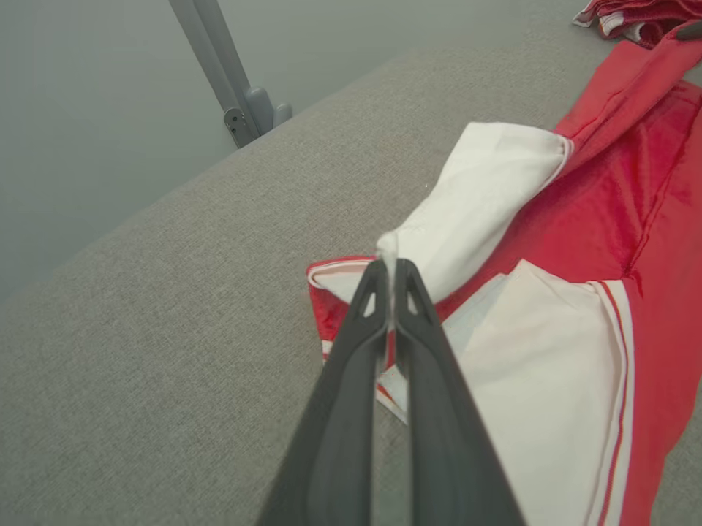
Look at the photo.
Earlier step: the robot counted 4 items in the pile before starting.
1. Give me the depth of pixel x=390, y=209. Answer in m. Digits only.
0.275
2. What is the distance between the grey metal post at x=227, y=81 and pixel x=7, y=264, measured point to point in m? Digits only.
0.429
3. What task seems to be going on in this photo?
Folding or arranging clothes
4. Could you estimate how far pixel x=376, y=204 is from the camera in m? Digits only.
0.279
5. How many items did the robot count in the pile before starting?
The robot counted 4 items in the pile.
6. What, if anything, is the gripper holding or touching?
The gripper's tips appear to be pinching a bit of white fabric on the red and white garment.
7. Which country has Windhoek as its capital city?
Windhoek is the capital of Namibia.
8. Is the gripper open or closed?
Closed, or nearly so
